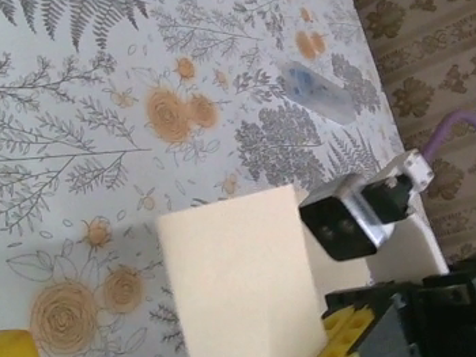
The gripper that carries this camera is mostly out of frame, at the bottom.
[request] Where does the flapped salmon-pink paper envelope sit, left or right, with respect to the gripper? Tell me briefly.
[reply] Pretty sure it's left.
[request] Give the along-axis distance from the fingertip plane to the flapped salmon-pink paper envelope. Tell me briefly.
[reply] Looks like 0.120 m.
